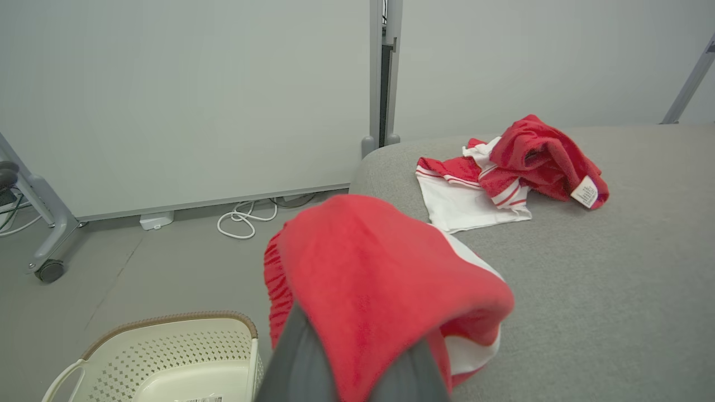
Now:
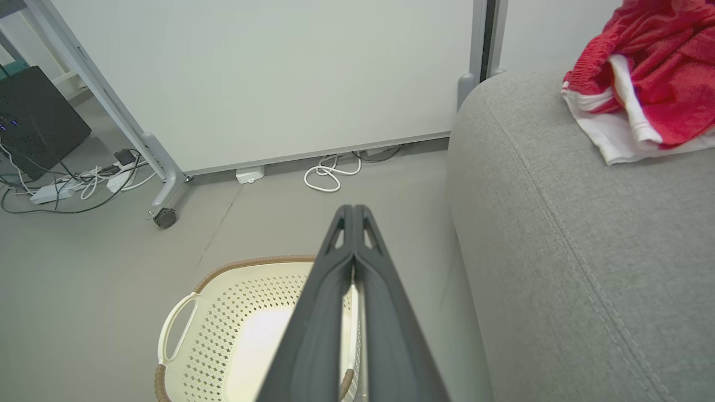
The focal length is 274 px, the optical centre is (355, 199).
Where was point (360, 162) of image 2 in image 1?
[276, 207]
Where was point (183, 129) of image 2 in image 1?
[79, 172]
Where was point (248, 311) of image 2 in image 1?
[145, 374]
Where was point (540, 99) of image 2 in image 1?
[404, 175]
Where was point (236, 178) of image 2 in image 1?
[140, 224]
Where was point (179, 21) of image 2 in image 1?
[84, 68]
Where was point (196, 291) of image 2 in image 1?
[84, 358]
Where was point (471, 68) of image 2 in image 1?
[371, 132]
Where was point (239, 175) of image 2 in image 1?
[143, 221]
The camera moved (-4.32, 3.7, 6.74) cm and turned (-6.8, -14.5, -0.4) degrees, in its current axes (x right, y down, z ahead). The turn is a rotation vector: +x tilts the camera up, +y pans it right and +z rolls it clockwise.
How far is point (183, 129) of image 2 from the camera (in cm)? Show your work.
Match in image 1: (79, 172)
Lens distortion: too large to triangulate
Depth ≈ 81.8 cm
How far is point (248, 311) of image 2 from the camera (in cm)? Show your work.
Match in image 1: (145, 374)
Lens distortion: too large to triangulate
Depth ≈ 55.5 cm
